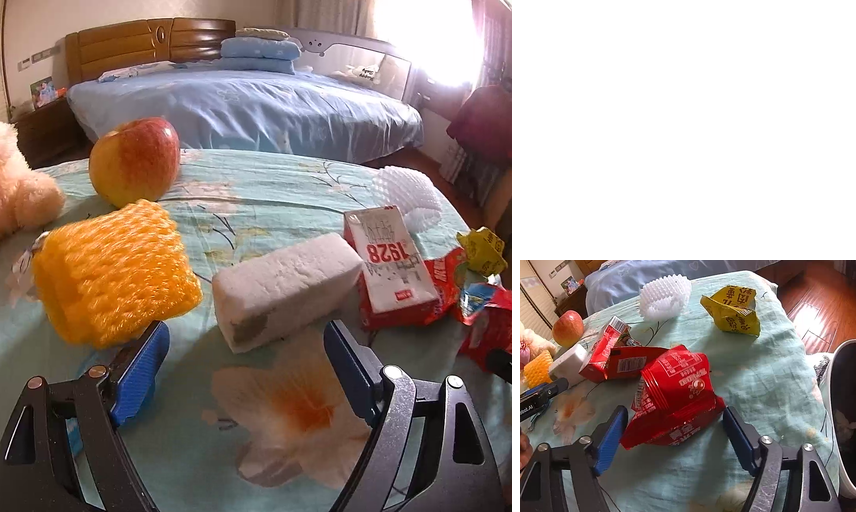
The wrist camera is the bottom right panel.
Jaw opening for the crumpled red wrapper at column 676, row 395, in meters? Answer: about 0.066 m
How far into the scene is the crumpled red wrapper at column 676, row 395, counting from the camera, in meters? Answer: about 0.098 m
